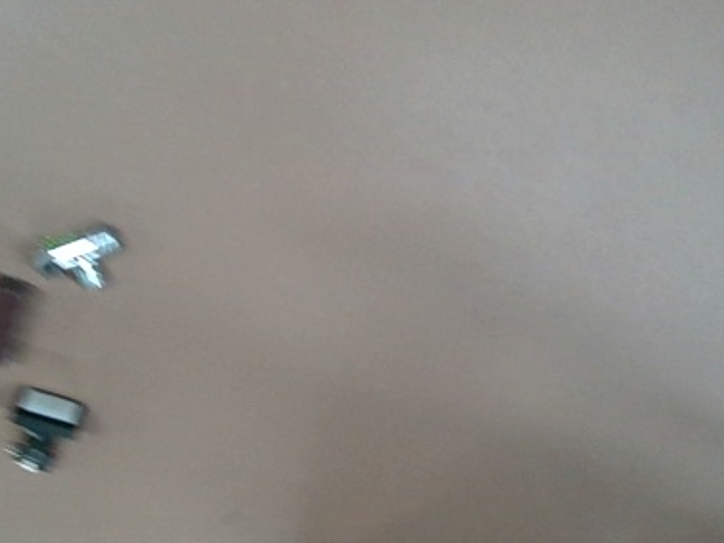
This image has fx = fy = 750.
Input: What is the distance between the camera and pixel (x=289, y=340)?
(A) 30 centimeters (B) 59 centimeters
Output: (B) 59 centimeters
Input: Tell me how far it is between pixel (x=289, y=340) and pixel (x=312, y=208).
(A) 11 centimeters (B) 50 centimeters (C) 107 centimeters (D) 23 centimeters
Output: (A) 11 centimeters
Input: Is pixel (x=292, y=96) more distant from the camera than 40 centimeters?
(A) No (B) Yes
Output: (B) Yes
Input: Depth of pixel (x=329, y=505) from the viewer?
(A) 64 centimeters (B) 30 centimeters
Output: (A) 64 centimeters
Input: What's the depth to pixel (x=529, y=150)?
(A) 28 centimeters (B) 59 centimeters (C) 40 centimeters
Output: (B) 59 centimeters
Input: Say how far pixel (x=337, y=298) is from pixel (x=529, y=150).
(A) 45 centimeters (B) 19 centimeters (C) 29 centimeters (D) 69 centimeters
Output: (B) 19 centimeters
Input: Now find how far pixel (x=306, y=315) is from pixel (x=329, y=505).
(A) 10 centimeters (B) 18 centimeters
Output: (B) 18 centimeters
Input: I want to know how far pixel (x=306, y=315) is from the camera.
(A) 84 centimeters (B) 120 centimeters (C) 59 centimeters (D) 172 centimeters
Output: (C) 59 centimeters
